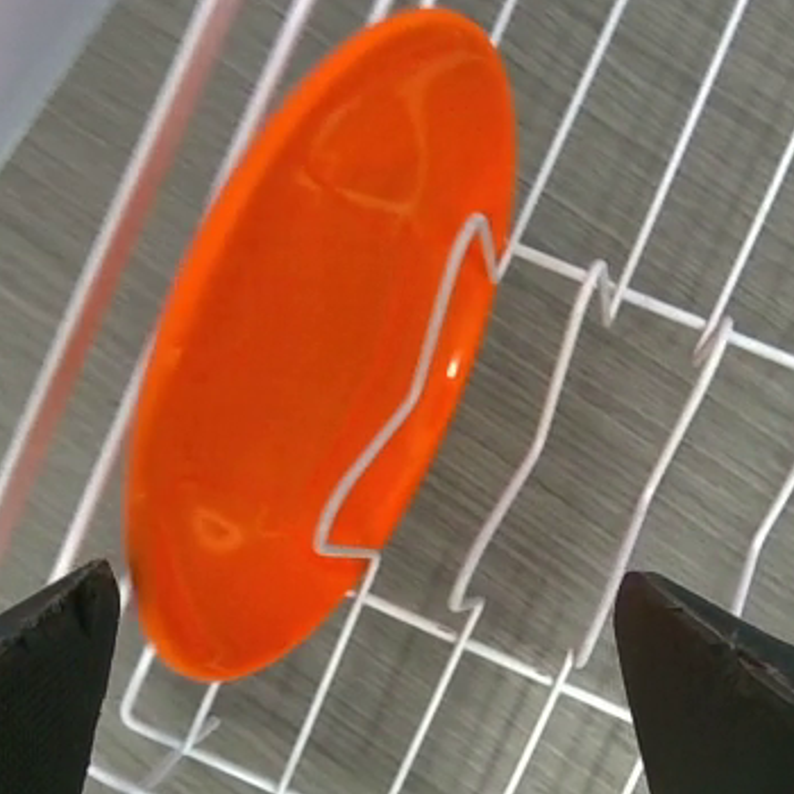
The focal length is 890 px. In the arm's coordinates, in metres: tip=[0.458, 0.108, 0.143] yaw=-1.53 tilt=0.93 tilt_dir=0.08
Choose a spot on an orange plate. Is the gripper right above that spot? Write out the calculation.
Orange plate: pixel (298, 307)
Spot straight below the gripper: (401, 560)
Error right in the image ~ -0.014 m
Error up in the image ~ 0.050 m
Image right, in the arm's axes = (cos(yaw), sin(yaw)) = (cos(-1.53), sin(-1.53)) = (0.041, -0.999)
Image up, in the arm's axes = (-sin(yaw), cos(yaw)) = (0.999, 0.041)
Move = error right * image right + error up * image up = -0.014 * (0.041, -0.999) + 0.050 * (0.999, 0.041) = (0.049, 0.016) m
Target = tip + move = (0.458, 0.108) + (0.049, 0.016) = (0.507, 0.124) m
Distance to move = sqrt(0.049**2 + 0.016**2) = 0.052 m
Lined up (within 0.02 m)? 0.052 >= 0.02, so no
